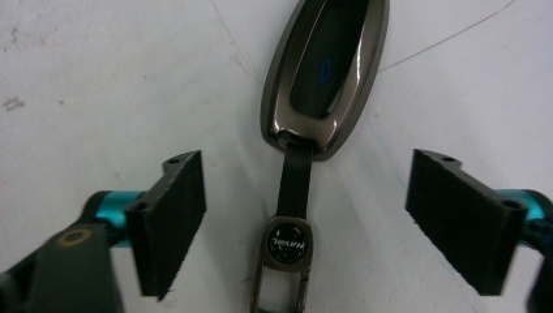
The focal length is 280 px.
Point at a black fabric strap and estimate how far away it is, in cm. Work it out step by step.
Location: (296, 171)
Opposite edges: (291, 216), (298, 144)
Apparent size = √((298 - 291)² + (216 - 144)²) = 72 px
Physical size ≈ 2.8 cm
Distance = focal length × physical size / apparent size = 280 × 2.8 / 72 = 10.9 cm
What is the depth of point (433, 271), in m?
0.114
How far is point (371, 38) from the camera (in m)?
0.112
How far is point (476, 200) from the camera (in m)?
0.066
